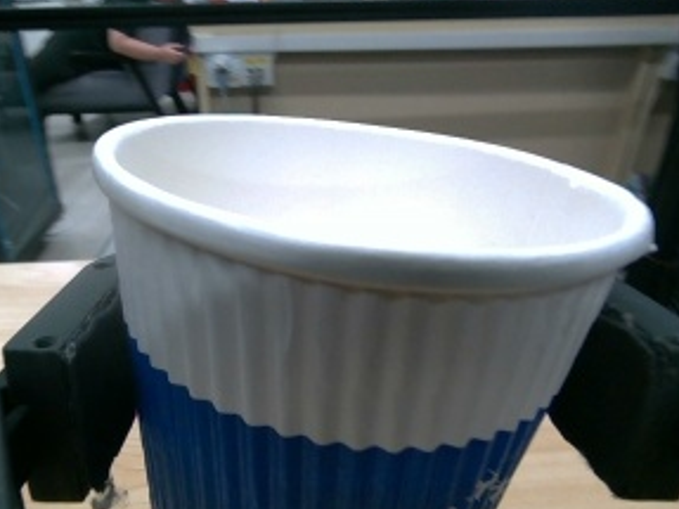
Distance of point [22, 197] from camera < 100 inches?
Yes
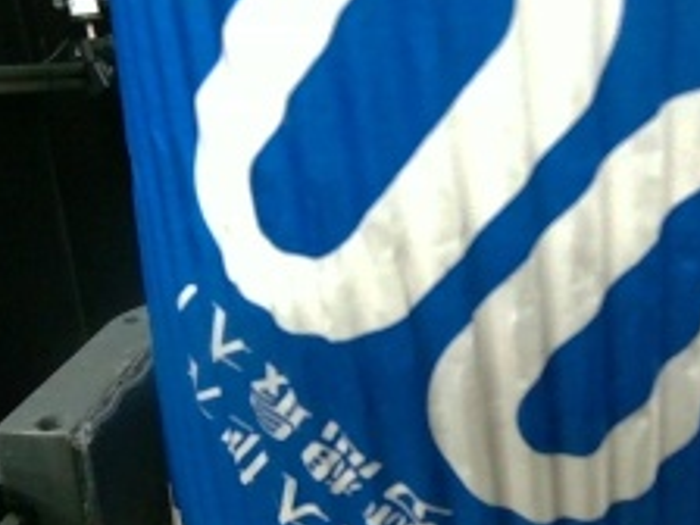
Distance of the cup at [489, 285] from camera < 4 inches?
Yes
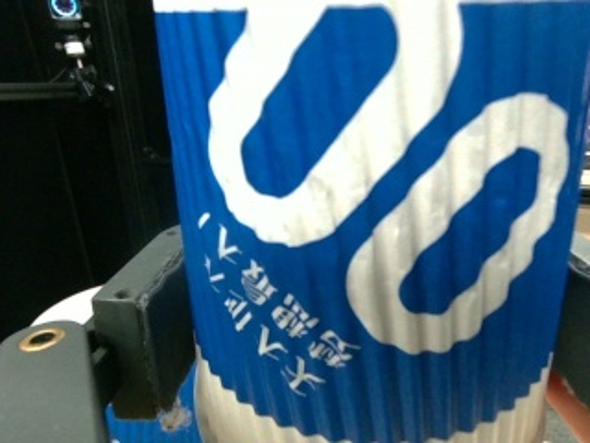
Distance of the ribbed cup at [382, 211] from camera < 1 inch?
No
